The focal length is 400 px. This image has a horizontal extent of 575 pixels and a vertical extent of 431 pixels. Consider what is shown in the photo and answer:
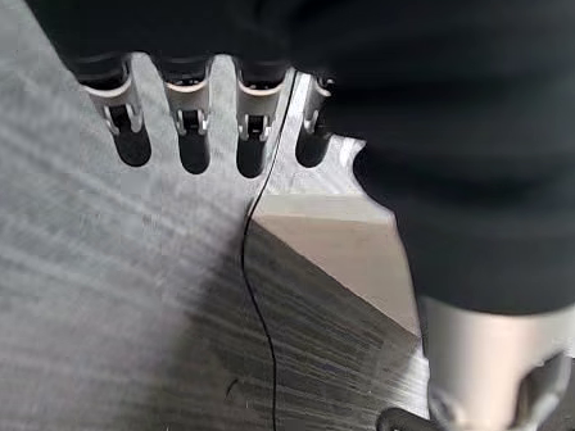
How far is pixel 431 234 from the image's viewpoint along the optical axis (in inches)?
2.53

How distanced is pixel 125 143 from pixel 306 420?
113.8cm

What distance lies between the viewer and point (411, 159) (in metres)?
0.06

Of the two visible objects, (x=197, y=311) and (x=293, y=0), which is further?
(x=197, y=311)

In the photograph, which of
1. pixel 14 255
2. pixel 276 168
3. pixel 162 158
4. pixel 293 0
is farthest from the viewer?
pixel 276 168

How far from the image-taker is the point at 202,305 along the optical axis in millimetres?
814

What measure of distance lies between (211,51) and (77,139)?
63.2 cm

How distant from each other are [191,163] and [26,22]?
1.697 ft

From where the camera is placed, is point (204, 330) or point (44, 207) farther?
point (204, 330)

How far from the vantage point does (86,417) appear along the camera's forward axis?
2.128 feet

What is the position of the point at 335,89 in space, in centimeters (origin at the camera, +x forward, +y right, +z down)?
(6.6, 0.7, -1.9)

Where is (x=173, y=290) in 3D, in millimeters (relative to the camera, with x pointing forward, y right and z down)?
(761, -225, 149)

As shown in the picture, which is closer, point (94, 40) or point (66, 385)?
point (94, 40)

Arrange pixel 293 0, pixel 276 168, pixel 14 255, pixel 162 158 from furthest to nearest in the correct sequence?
pixel 276 168
pixel 162 158
pixel 14 255
pixel 293 0

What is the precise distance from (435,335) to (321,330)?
1.10m

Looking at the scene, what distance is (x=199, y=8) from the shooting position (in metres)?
0.06

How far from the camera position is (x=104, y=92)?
13.1 centimetres

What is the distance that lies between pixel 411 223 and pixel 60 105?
662 millimetres

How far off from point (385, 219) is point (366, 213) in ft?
0.13

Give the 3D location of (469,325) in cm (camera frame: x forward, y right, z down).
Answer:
(7.0, 3.1, 1.9)

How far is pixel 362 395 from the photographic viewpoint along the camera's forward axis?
1.32 m

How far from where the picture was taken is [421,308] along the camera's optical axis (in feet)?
0.25

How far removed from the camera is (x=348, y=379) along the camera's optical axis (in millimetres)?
1254
